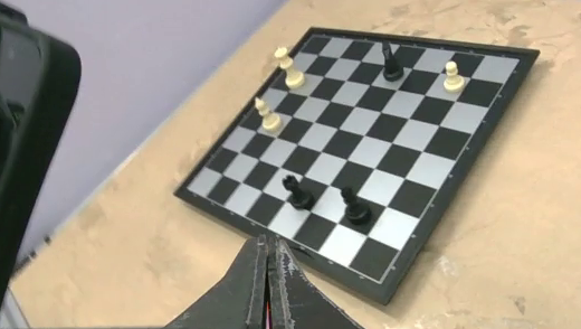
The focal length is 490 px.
Range to the surface at (425, 304)? Answer in a sentence.
=> The surface at (425, 304) lies at roughly 415 mm from the camera.
Range to the surface at (342, 130)? Answer in a sentence.
=> The surface at (342, 130) lies at roughly 558 mm from the camera.
Range to the surface at (558, 289)? Answer in a sentence.
=> The surface at (558, 289) lies at roughly 381 mm from the camera.
Range to the surface at (17, 166)? Answer in a sentence.
=> The surface at (17, 166) lies at roughly 134 mm from the camera.
Range to the surface at (65, 57)? Answer in a sentence.
=> The surface at (65, 57) lies at roughly 138 mm from the camera.
Range to the surface at (554, 284)? Answer in a sentence.
=> The surface at (554, 284) lies at roughly 385 mm from the camera.
Distance from the surface at (425, 304) to the surface at (577, 27)? Answer in a sentence.
=> The actual distance between the surface at (577, 27) and the surface at (425, 304) is close to 357 mm.
